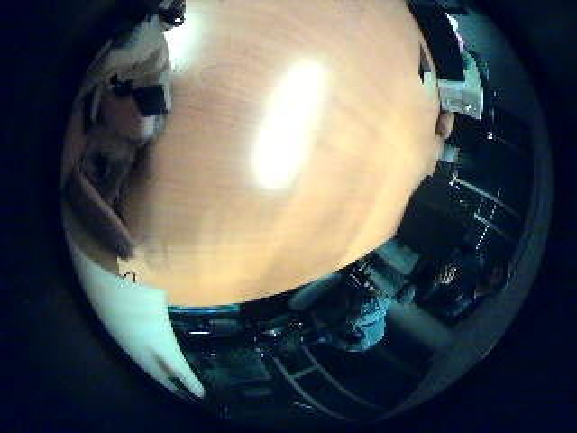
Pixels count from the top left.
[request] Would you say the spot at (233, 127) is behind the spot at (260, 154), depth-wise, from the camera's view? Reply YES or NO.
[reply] NO
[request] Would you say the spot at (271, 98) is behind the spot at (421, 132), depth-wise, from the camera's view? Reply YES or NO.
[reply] NO
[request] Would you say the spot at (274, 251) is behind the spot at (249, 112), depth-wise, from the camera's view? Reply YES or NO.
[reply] YES
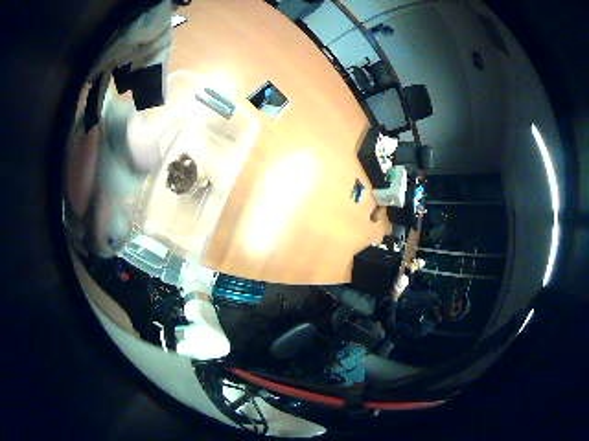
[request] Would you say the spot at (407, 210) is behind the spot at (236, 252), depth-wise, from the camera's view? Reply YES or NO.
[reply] YES
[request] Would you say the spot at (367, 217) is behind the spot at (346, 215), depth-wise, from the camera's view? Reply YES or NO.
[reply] YES
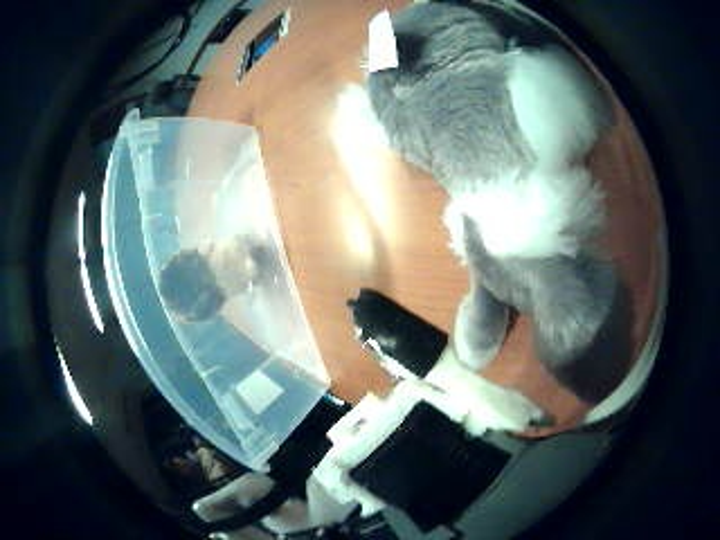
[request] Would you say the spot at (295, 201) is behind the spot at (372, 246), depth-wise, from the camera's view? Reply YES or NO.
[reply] YES
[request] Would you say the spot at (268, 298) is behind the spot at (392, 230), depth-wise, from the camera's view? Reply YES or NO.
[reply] YES
